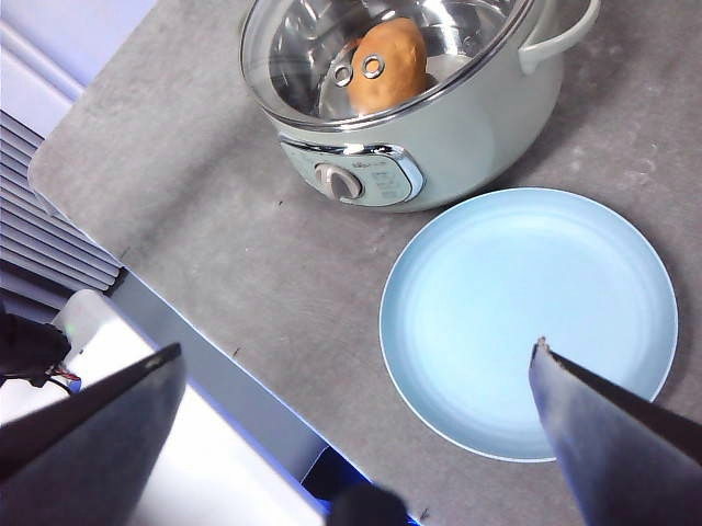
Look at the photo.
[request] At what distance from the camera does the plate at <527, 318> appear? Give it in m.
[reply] Around 0.366 metres.
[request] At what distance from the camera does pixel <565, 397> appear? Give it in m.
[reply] Around 0.114 metres.
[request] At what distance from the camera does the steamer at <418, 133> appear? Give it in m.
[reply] Around 0.338 metres.
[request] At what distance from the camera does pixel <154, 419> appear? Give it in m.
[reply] Around 0.112 metres.
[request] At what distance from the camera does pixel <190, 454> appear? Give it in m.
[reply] Around 0.433 metres.
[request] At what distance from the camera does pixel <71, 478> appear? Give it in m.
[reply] Around 0.085 metres.
